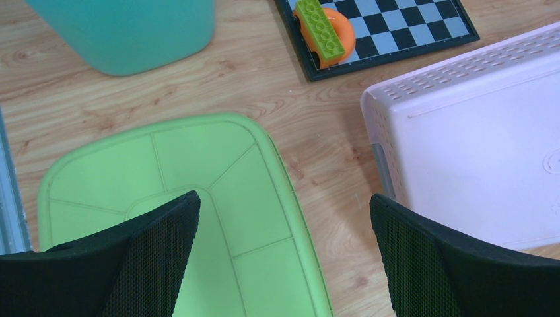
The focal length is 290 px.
**Taking depth into account, what's the distance between the surface at 34,174 and the surface at 296,239? A rough figure will do. Tell me briefly.**
Best guess: 32 centimetres.

**Okay, how far behind the surface at 447,281 does the surface at 34,174 sit? A rough figure will do. Tell me briefly.**
Around 26 centimetres deeper.

**What's the depth to the surface at 296,239? A rough figure will do. Tell me briefly.**
It's roughly 29 centimetres from the lens.

**Which is closer to where the photo was taken from, the surface at 201,81 or the surface at 464,83? Tell me briefly.**
Looks like the surface at 464,83.

**How far is the surface at 257,66 from where the picture was taken? A rough figure will do. Tell me briefly.**
Somewhere near 42 centimetres.

**I'd like to know the distance between the surface at 271,303 and the surface at 464,83. A rough figure will do. Tell me briefly.**
Close to 26 centimetres.

